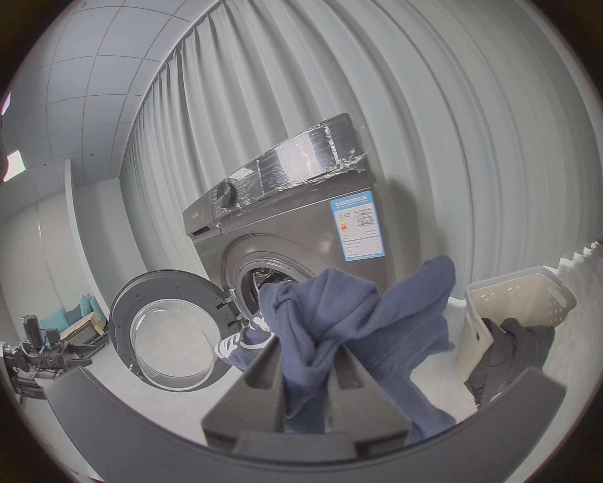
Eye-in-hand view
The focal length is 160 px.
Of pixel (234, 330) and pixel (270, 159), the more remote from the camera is pixel (234, 330).
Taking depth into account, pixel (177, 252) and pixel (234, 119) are 1590 mm apart.
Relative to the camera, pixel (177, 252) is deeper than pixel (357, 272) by 1344 mm.
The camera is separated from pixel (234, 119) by 820 mm.
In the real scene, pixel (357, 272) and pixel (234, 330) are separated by 469 mm, point to point.
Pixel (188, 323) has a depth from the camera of 413 mm.
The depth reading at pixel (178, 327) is 399 mm.
